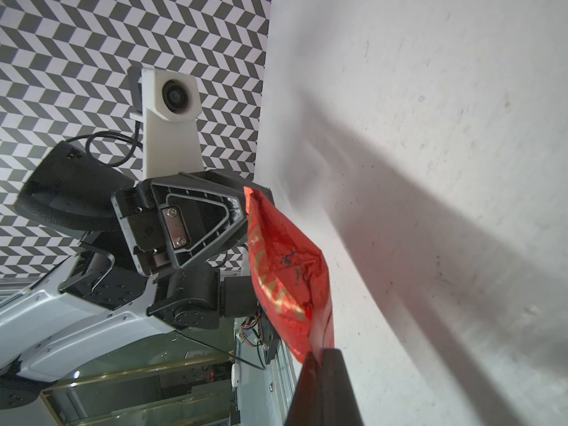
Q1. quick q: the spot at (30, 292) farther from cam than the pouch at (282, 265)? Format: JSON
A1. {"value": true}

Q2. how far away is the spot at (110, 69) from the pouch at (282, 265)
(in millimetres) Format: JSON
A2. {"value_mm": 518}

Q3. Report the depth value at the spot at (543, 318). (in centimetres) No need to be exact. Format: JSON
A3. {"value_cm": 6}

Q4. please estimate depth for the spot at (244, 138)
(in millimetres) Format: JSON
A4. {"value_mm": 545}

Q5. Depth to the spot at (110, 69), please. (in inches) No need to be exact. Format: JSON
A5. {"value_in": 17}

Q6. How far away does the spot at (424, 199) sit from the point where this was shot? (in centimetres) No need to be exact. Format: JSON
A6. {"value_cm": 10}

